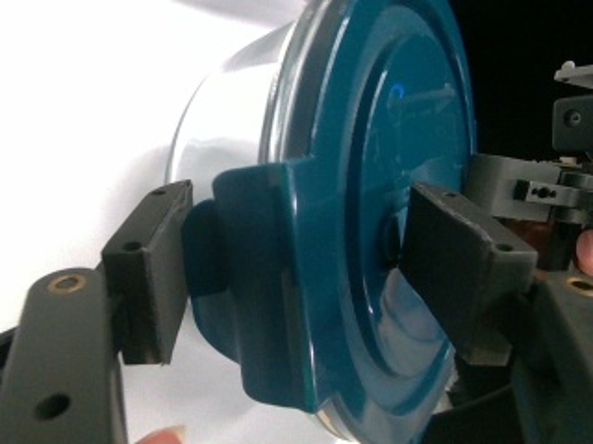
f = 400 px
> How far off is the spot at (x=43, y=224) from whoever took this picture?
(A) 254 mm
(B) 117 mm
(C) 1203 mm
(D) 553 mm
(B)
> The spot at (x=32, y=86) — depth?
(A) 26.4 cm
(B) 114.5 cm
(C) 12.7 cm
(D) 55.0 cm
(C)
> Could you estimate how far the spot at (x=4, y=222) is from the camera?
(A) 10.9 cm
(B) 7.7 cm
(A)
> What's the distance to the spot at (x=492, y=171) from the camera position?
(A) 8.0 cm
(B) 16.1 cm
(B)
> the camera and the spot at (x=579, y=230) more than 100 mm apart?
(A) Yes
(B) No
(A)
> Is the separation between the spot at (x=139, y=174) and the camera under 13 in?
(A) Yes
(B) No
(A)
